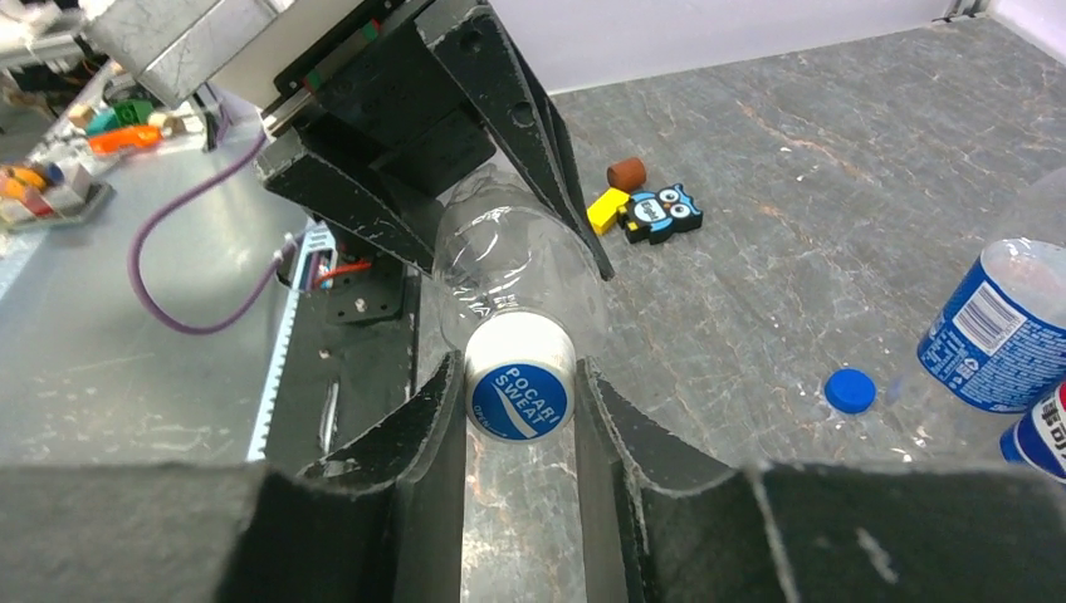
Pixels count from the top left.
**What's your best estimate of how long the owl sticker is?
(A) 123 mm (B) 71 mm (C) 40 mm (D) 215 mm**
B

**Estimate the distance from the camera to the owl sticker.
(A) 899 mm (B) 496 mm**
B

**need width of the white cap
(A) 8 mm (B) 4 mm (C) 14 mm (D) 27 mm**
D

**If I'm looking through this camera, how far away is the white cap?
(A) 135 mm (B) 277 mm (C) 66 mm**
A

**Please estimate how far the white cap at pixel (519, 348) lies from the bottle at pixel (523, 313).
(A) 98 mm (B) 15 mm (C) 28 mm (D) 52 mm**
B

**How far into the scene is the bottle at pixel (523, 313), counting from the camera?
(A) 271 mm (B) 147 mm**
B

